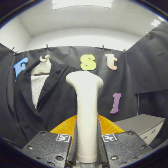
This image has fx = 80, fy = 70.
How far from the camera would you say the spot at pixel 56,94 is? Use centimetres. 33 centimetres
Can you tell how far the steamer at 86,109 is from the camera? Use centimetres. 11 centimetres
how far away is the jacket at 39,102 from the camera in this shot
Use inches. 12 inches
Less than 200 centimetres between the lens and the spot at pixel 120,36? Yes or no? yes
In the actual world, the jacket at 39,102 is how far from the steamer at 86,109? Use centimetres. 29 centimetres
